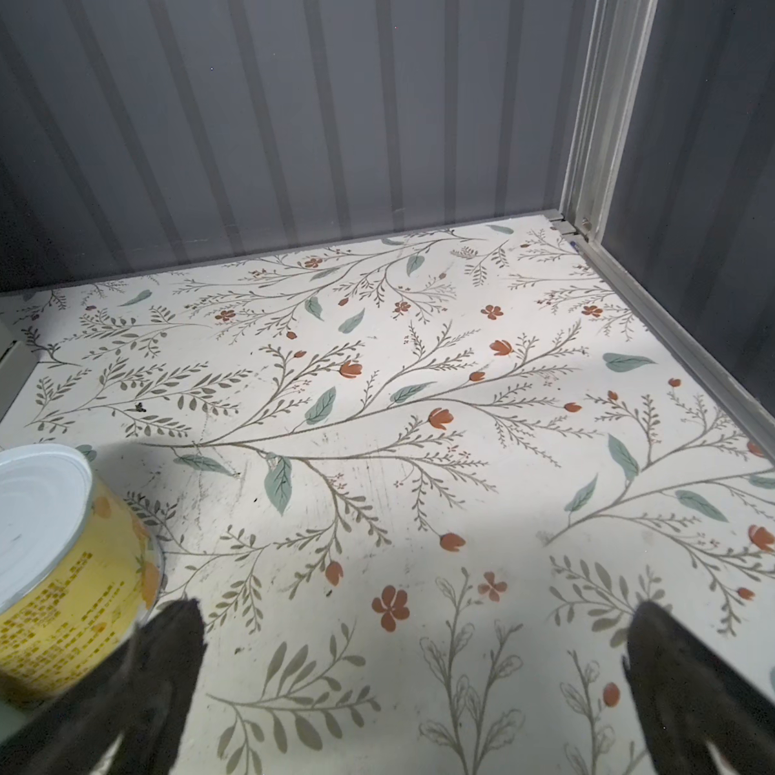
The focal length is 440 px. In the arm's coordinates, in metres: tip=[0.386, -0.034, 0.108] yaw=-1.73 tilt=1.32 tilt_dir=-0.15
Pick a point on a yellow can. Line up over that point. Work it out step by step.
Yellow can: pixel (8, 579)
Where the gripper would land: (420, 741)
Error right in the picture ≈ -0.139 m
Error up in the picture ≈ 0.032 m
Picture right, in the arm's axes = (cos(yaw), sin(yaw)) = (cos(-1.73), sin(-1.73)) = (-0.159, -0.987)
Picture up, in the arm's axes = (-sin(yaw), cos(yaw)) = (0.987, -0.159)
Move = error right × picture right + error up × picture up = -0.139 × (-0.159, -0.987) + 0.032 × (0.987, -0.159) = (0.054, 0.132) m
Target = tip + move = (0.386, -0.034) + (0.054, 0.132) = (0.440, 0.098) m
Length of the move = √(0.054² + 0.132²) = 0.143 m
Lined up before the move (within 0.02 m)? 0.143 ≥ 0.02, so no
